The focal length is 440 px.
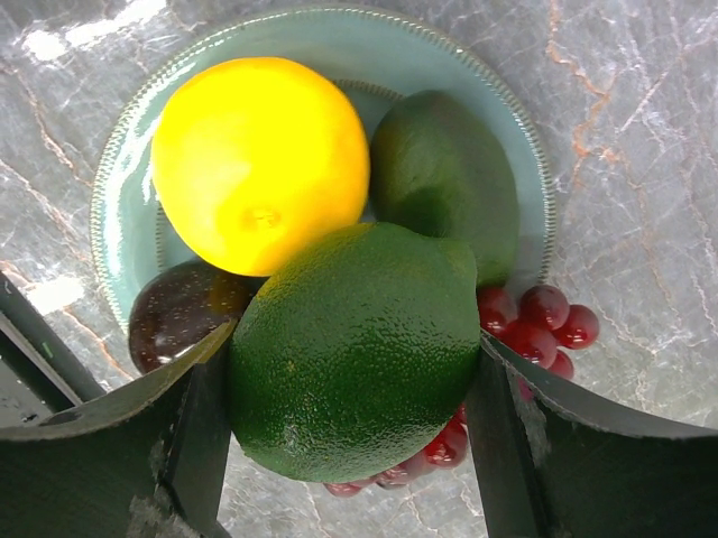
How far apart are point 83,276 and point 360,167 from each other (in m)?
0.167

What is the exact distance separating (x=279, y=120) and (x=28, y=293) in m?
0.187

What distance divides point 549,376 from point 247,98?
11.2 centimetres

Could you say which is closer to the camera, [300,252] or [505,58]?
[300,252]

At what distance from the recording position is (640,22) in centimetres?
19.4

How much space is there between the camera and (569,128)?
0.213 m

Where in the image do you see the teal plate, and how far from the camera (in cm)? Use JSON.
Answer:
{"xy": [113, 202], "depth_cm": 19.0}

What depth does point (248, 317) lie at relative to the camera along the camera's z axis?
0.401 ft

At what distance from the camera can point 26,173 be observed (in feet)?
0.662

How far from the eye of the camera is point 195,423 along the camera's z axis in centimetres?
9.9

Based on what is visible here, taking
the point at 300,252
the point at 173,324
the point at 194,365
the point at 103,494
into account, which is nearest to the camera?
the point at 103,494

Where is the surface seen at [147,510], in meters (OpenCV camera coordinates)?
(-0.037, 0.043, 0.077)

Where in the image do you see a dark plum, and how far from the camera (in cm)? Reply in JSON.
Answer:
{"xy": [181, 319], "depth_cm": 17.5}

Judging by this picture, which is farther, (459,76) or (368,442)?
(459,76)

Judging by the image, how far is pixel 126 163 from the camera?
0.183 meters

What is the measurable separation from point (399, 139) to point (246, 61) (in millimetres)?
59

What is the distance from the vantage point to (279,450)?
11.3cm

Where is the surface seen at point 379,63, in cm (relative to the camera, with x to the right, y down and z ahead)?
(0.9, -8.4, 17.8)

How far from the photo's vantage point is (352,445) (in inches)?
4.36
